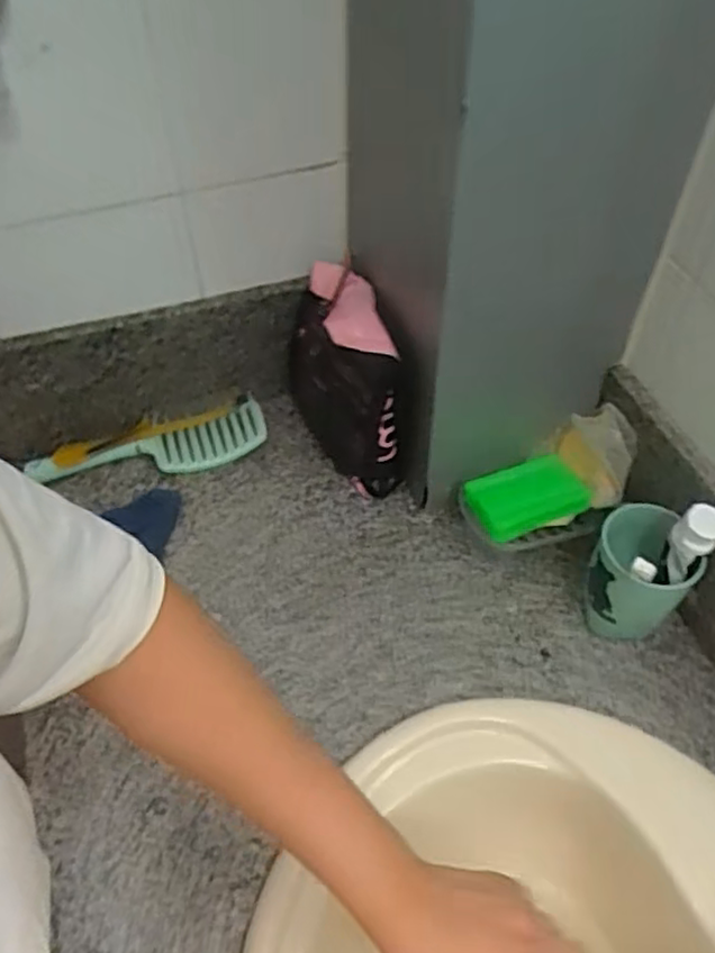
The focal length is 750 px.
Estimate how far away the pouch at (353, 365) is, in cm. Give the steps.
Opposite edges: (350, 268), (353, 485)
Physical size ≈ 22.6 cm
Apparent size = √((353 - 350)² + (485 - 268)²) = 217 px
Distance from the camera = focal length · physical size / apparent size = 750 · 22.6 / 217 = 78.1 cm
